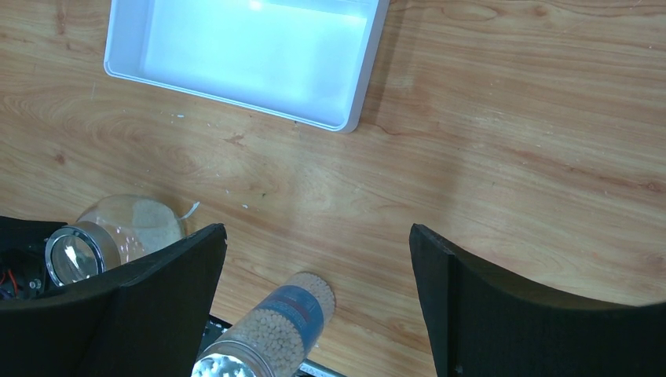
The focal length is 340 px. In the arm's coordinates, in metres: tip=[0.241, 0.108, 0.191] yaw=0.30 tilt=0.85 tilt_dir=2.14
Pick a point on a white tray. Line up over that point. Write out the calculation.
White tray: pixel (273, 56)
Going straight down, the gripper lands at: (377, 198)
Gap right in the image ≈ -0.103 m
Gap up in the image ≈ 0.138 m
Image right, in the arm's axes = (cos(yaw), sin(yaw)) = (cos(0.30), sin(0.30)) = (0.955, 0.296)
Image up, in the arm's axes = (-sin(yaw), cos(yaw)) = (-0.296, 0.955)
Move = gap right × image right + gap up × image up = -0.103 × (0.955, 0.296) + 0.138 × (-0.296, 0.955) = (-0.139, 0.101) m
New position = tip + move = (0.241, 0.108) + (-0.139, 0.101) = (0.102, 0.209) m
Distance to move = √((-0.139)² + 0.101²) = 0.172 m
Already lined up (within 0.02 m)? 0.172 ≥ 0.02, so no
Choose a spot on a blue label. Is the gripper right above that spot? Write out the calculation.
Blue label: pixel (290, 300)
Going straight down, the gripper lands at: (377, 198)
Gap right in the image ≈ -0.062 m
Gap up in the image ≈ -0.081 m
Image right, in the arm's axes = (cos(yaw), sin(yaw)) = (cos(0.30), sin(0.30)) = (0.955, 0.296)
Image up, in the arm's axes = (-sin(yaw), cos(yaw)) = (-0.296, 0.955)
Move = gap right × image right + gap up × image up = -0.062 × (0.955, 0.296) + (-0.081) × (-0.296, 0.955) = (-0.035, -0.096) m
New position = tip + move = (0.241, 0.108) + (-0.035, -0.096) = (0.206, 0.012) m
Distance to move = √((-0.035)² + (-0.096)²) = 0.102 m
Lined up (within 0.02 m)? 0.102 ≥ 0.02, so no
